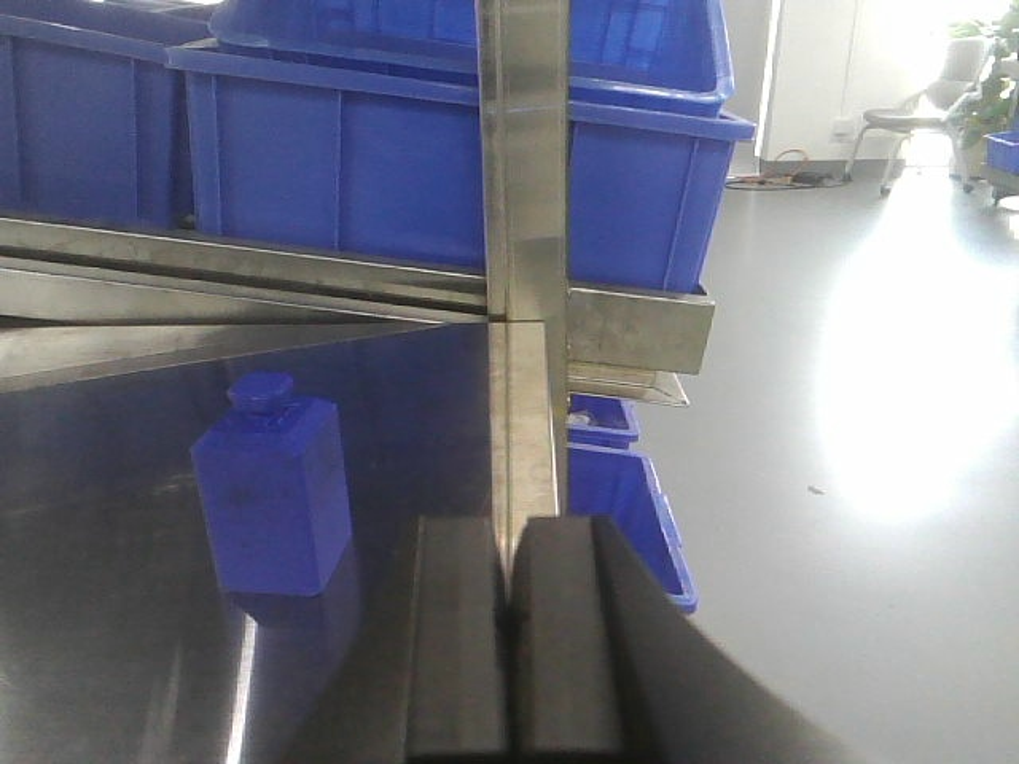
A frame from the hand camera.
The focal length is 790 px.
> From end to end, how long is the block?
9.2 cm
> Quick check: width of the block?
5.8 cm
